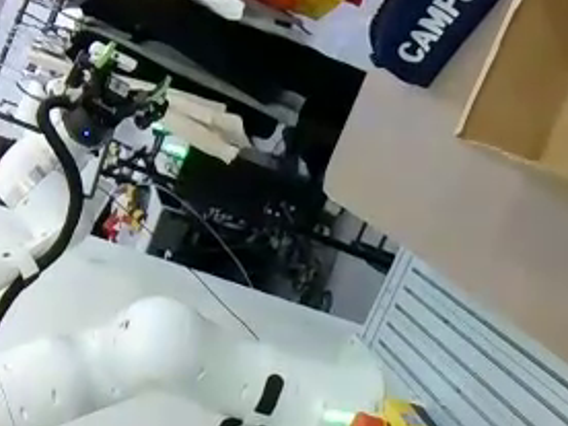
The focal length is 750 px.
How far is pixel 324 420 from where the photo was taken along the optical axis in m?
0.958

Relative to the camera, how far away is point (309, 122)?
2.316 meters

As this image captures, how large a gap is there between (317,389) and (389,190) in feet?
0.921

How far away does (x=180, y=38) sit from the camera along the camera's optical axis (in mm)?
2129

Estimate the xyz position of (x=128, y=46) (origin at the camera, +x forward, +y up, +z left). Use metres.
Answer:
(2.096, 0.484, 0.453)

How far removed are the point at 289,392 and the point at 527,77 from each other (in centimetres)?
52.4

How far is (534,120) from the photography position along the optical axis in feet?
2.169

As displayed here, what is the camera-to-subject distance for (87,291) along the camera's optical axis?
1948 millimetres

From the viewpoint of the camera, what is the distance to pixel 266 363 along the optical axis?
3.153 ft

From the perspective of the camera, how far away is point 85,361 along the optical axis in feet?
2.865

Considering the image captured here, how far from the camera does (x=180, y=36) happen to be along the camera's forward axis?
6.978ft

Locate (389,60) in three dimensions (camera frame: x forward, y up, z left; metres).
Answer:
(0.921, 0.194, -0.129)

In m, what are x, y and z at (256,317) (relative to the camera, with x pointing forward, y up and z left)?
(2.173, -0.306, 0.084)

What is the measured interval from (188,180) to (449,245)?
225.4cm

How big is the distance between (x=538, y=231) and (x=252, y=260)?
118.53 inches

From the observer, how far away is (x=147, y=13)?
209.2cm

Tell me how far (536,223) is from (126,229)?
289.8cm
